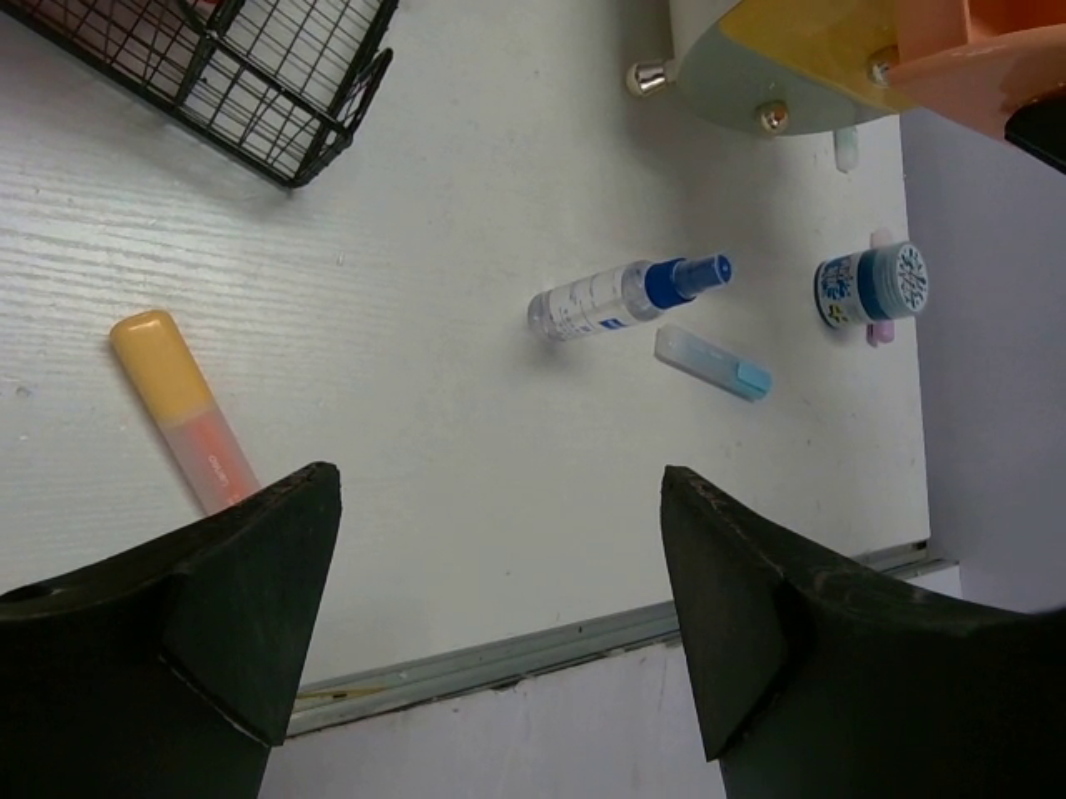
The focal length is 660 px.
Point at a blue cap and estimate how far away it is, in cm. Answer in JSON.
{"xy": [675, 282], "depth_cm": 30.8}
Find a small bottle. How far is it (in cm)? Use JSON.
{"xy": [620, 298], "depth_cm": 33.1}
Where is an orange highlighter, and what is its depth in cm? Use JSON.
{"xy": [150, 345], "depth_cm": 25.7}
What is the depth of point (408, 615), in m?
0.334
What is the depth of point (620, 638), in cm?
41.9
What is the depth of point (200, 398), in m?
0.267
